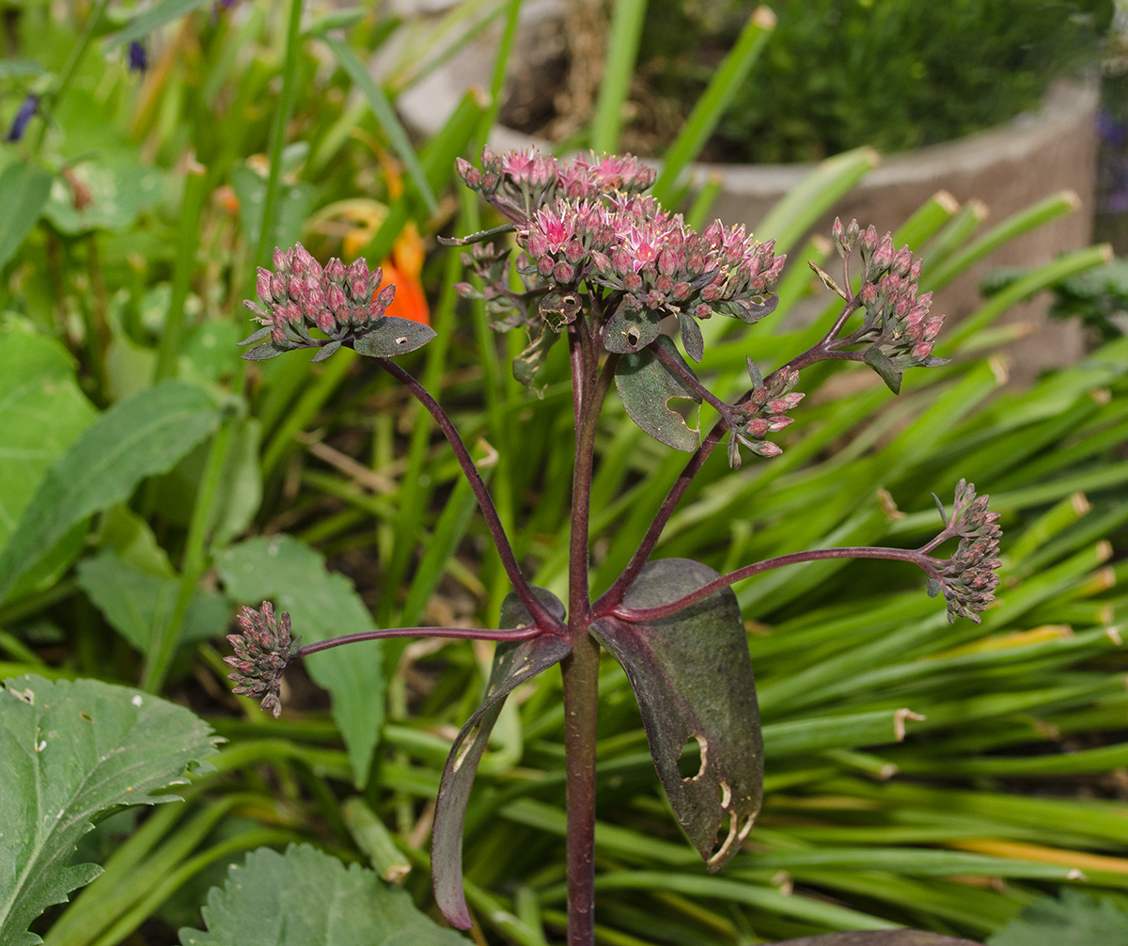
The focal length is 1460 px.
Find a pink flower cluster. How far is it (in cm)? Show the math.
Pixel: (652, 258)
Opposite edges: (519, 226), (774, 285)
Apparent size = √((774 - 519)² + (285 - 226)²) = 262 px
Physical size ≈ 5.1 cm
Depth = focal length × physical size / apparent size = 1460 × 5.1 / 262 = 28.4 cm
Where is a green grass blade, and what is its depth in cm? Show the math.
Pixel: (715, 100)
Opposite edges: (656, 197), (769, 11)
Apparent size = √((769 - 656)² + (197 - 11)²) = 218 px
Physical size ≈ 8.0 cm
Depth = focal length × physical size / apparent size = 1460 × 8.0 / 218 = 53.6 cm
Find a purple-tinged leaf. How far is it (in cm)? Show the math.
Pixel: (475, 744)
Opposite edges: (434, 896), (540, 589)
Apparent size = √((540 - 434)² + (896 - 589)²) = 325 px
Physical size ≈ 6.8 cm
Depth = focal length × physical size / apparent size = 1460 × 6.8 / 325 = 30.5 cm
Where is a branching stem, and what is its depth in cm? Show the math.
Pixel: (768, 566)
Opposite edges: (592, 617), (934, 559)
Apparent size = √((934 - 592)² + (617 - 559)²) = 347 px
Physical size ≈ 7.1 cm
Depth = focal length × physical size / apparent size = 1460 × 7.1 / 347 = 29.9 cm
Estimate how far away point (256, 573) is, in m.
0.467
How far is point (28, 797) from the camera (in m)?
0.331
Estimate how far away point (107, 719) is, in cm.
34.4
